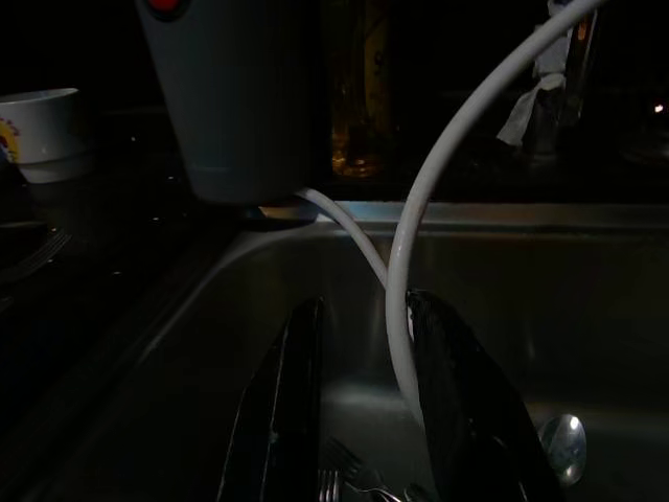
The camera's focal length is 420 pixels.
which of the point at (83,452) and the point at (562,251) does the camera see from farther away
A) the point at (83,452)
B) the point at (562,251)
B)
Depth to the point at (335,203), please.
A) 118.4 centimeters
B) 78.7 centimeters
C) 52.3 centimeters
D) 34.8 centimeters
D)
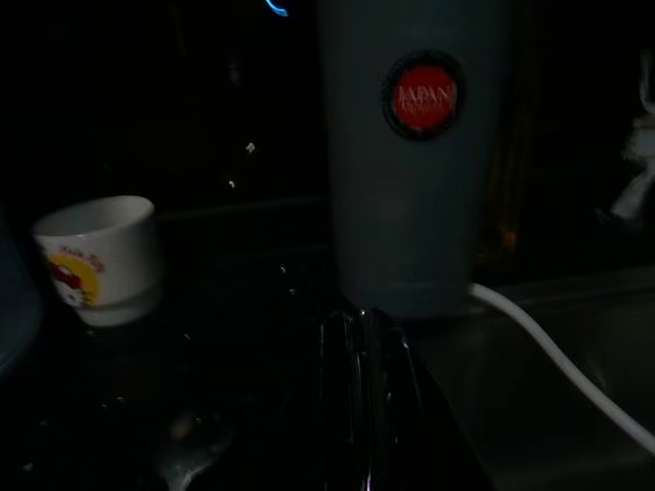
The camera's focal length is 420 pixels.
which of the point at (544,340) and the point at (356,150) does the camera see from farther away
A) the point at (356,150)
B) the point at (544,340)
B)
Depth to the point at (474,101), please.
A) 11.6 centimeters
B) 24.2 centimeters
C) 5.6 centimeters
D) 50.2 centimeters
B)
